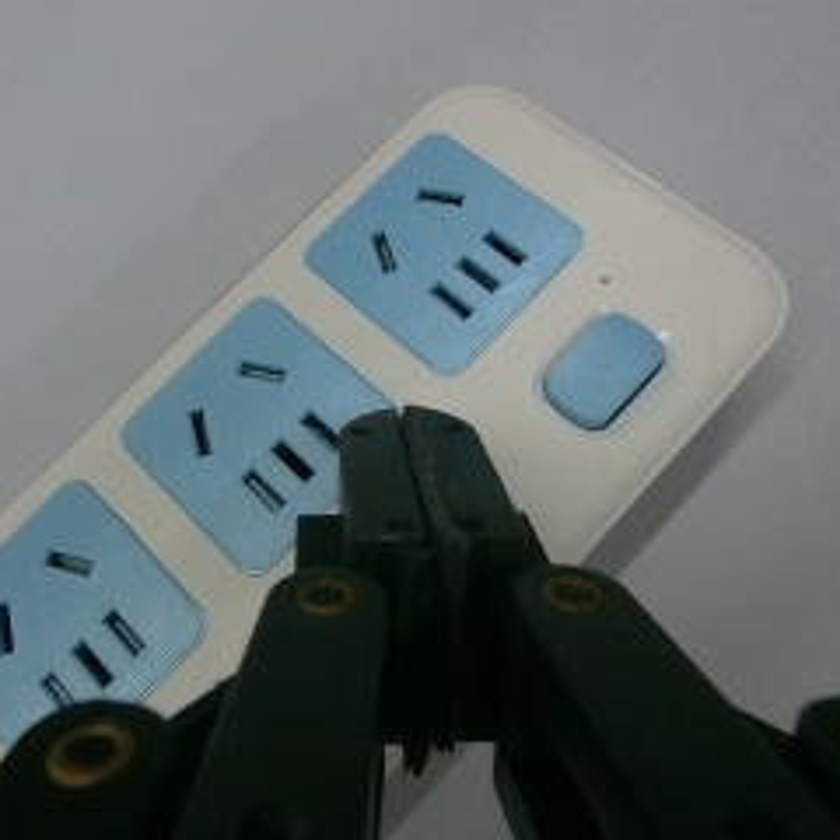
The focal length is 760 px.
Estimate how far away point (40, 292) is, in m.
0.173
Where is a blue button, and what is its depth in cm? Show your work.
Location: (603, 369)
Opposite edges: (559, 412), (645, 325)
Span in the image = sqrt((645 - 559)**2 + (412 - 325)**2) = 122 px
True span ~ 1.9 cm
Depth = focal length * true span / span in the image = 760 * 1.9 / 122 = 11.8 cm
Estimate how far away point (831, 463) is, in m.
0.137
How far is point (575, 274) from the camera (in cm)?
12.2
